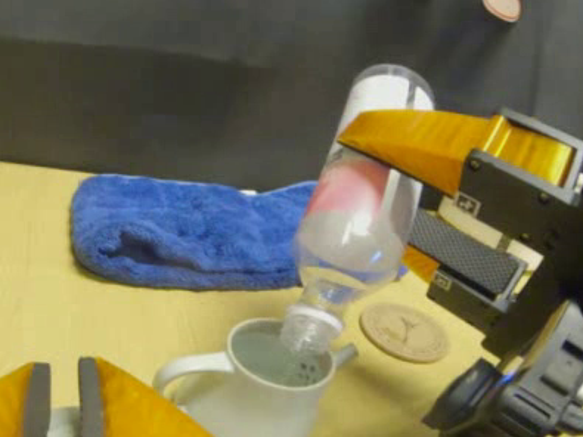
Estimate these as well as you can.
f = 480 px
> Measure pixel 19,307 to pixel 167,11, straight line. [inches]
approximately 17.2 inches
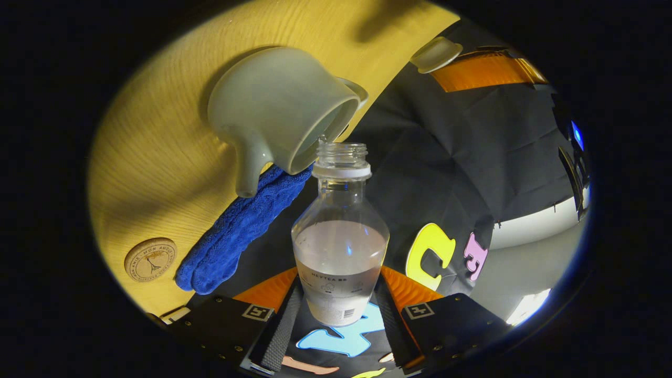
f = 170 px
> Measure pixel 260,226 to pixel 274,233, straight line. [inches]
approximately 6.9 inches
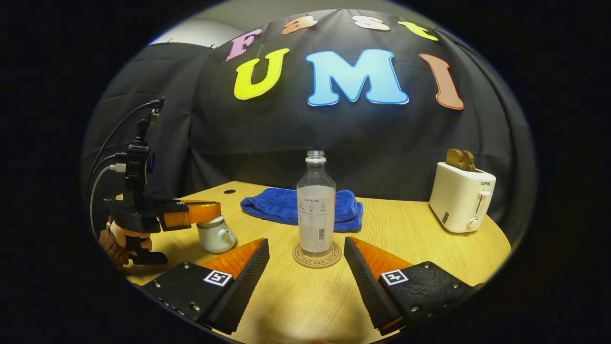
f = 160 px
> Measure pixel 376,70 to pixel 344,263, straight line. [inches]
approximately 23.7 inches
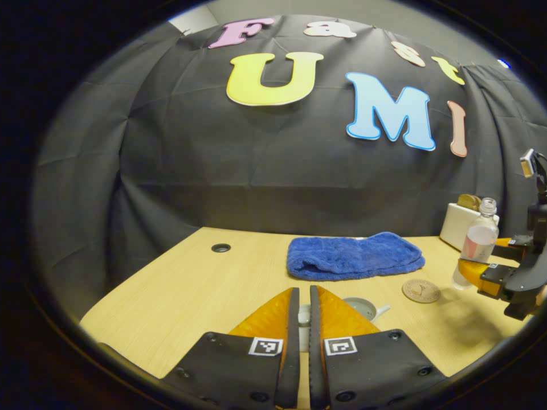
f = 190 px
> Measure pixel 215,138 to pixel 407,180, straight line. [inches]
approximately 27.3 inches
